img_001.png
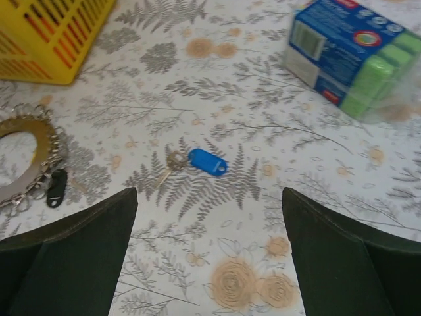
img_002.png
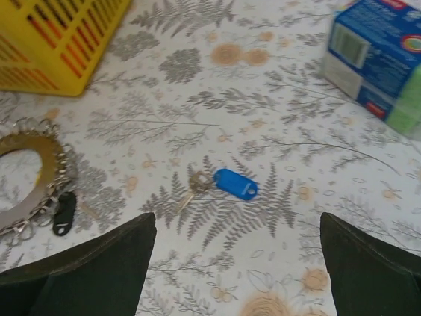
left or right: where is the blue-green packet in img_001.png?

Right.

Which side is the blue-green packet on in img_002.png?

Right.

